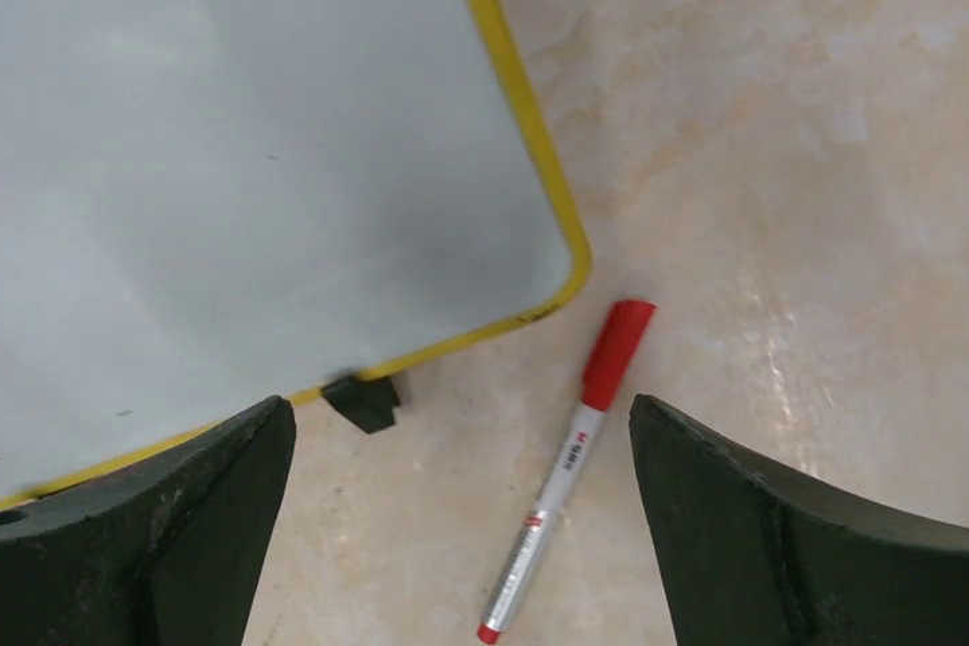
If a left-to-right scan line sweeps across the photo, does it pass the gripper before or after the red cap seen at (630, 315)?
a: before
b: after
a
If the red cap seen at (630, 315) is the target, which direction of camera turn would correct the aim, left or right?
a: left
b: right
b
